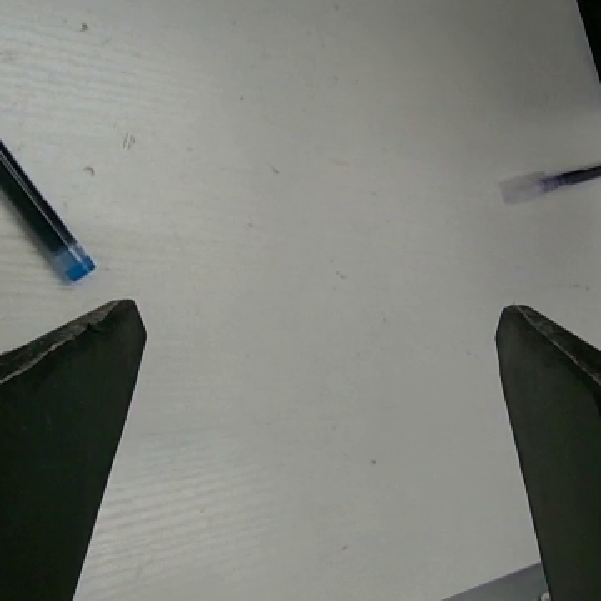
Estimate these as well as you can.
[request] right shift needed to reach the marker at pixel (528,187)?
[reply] yes
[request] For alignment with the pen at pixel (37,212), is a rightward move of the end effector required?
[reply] no
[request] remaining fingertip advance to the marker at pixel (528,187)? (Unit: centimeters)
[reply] approximately 20.5 cm
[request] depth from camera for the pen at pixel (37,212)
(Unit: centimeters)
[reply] approximately 21.7 cm
